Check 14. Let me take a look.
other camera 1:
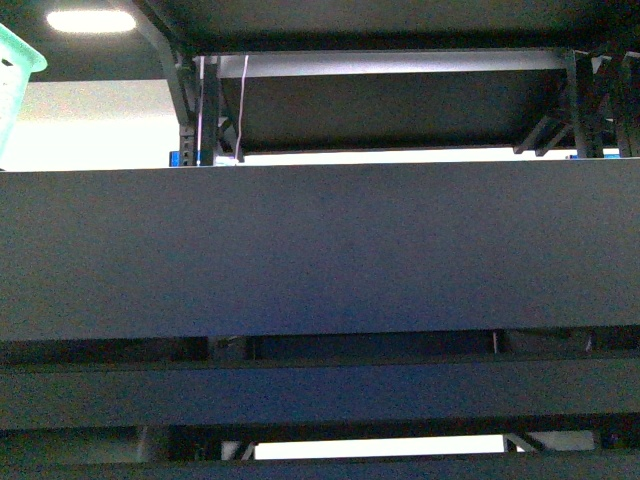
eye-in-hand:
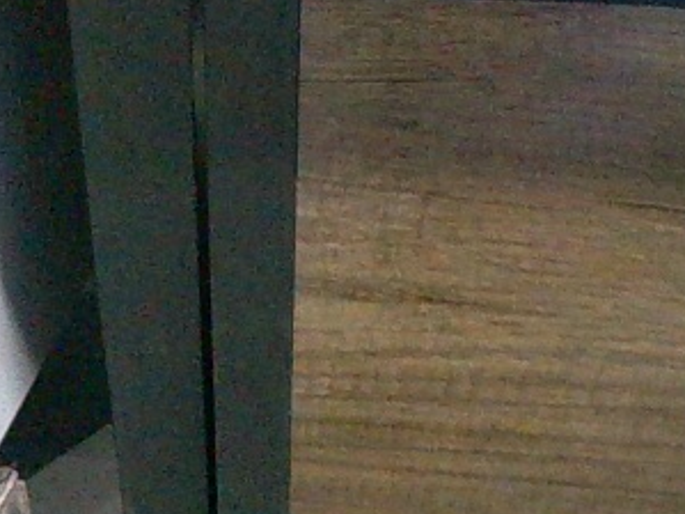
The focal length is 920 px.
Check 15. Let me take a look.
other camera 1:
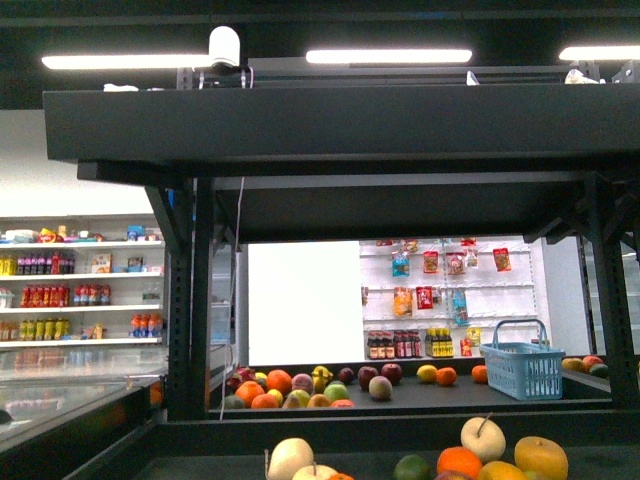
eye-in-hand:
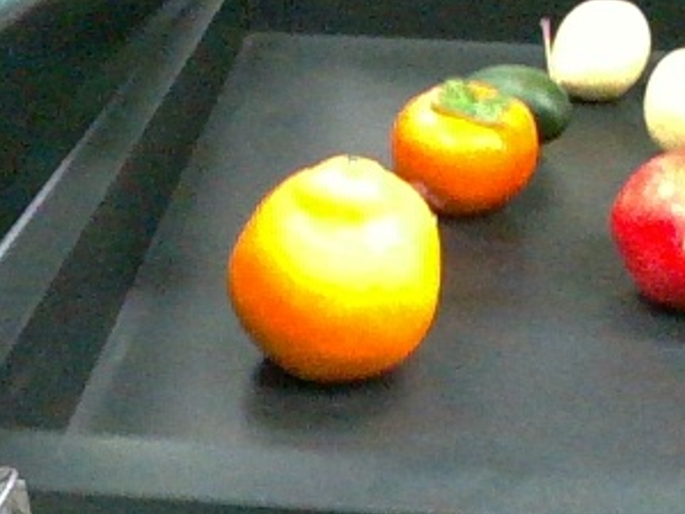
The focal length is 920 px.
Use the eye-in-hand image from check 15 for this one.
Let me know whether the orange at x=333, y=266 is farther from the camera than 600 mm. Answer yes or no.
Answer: no
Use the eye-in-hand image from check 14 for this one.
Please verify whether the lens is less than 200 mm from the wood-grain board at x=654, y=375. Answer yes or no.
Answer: no
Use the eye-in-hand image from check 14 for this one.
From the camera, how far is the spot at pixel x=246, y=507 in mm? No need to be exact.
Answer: approximately 353 mm
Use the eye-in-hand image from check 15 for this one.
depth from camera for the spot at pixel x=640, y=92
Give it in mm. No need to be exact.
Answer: approximately 771 mm
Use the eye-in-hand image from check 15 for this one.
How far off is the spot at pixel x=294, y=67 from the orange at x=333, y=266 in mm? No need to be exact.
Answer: approximately 470 mm
